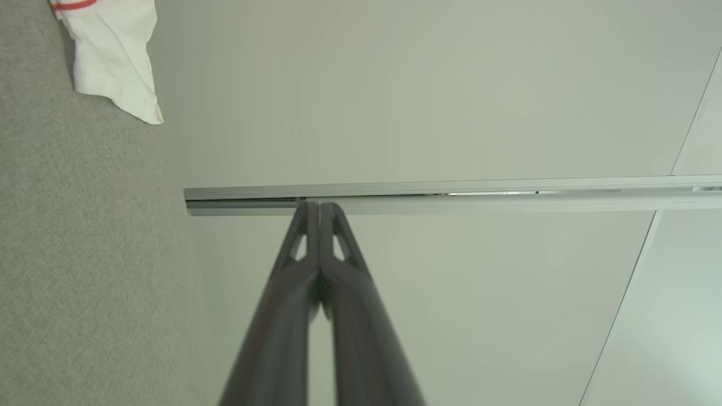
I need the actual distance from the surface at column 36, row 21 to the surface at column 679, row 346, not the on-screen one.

52.3 in

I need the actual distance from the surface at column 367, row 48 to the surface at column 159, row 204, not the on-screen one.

17.8 in

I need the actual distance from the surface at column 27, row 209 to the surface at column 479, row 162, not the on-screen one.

27.3 in

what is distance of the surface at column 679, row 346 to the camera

37.6 in

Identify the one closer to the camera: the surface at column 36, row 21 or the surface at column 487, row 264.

the surface at column 36, row 21

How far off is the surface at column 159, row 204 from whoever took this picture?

12.9 in

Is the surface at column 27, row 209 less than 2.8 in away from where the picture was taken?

no

